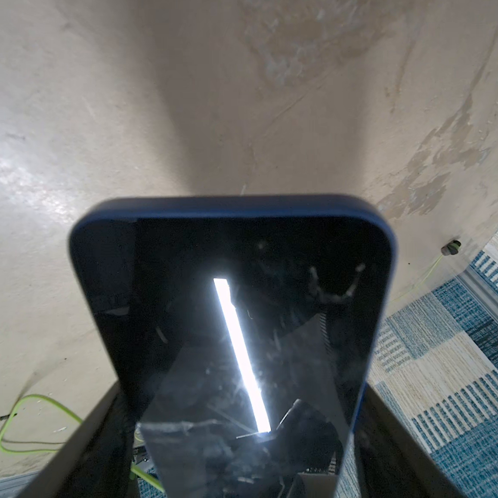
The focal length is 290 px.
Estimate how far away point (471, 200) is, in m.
0.305
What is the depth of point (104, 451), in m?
0.074
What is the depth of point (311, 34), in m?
0.102
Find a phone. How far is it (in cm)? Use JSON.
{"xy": [221, 348], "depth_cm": 7.9}
